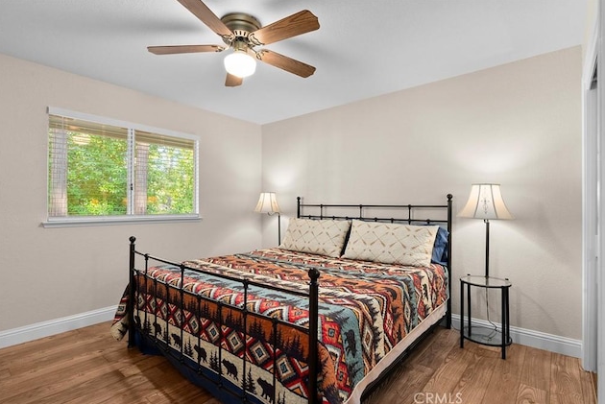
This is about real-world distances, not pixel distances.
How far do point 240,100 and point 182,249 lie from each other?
2033mm

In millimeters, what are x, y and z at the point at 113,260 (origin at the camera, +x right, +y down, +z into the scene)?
(-2050, 637, 3349)

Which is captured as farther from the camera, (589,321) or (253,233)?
(253,233)

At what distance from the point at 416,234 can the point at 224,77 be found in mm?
2484

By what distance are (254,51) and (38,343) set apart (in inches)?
124

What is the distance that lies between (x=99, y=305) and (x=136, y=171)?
151 cm

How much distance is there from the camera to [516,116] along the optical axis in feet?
9.15

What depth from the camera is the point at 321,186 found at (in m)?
4.24

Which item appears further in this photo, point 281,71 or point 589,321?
point 281,71

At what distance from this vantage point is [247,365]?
1640mm

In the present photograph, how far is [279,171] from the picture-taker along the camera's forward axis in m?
4.75

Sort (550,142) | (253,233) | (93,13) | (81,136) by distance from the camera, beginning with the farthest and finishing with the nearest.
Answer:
1. (253,233)
2. (81,136)
3. (550,142)
4. (93,13)

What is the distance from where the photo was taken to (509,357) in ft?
8.15

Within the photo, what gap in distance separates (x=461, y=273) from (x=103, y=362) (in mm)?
3254

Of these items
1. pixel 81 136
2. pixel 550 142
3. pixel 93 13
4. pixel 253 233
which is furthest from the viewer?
pixel 253 233

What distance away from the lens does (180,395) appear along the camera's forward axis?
1.99m

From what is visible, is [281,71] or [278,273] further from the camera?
[281,71]

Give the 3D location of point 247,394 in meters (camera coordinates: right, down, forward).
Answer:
(-0.29, 1.02, 1.63)

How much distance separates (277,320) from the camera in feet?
5.00

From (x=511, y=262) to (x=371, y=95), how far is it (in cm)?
228

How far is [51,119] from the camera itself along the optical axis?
296 cm

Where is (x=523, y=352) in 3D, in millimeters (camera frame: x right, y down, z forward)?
(1852, 1261, 2573)

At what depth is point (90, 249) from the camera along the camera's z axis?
3.18 m
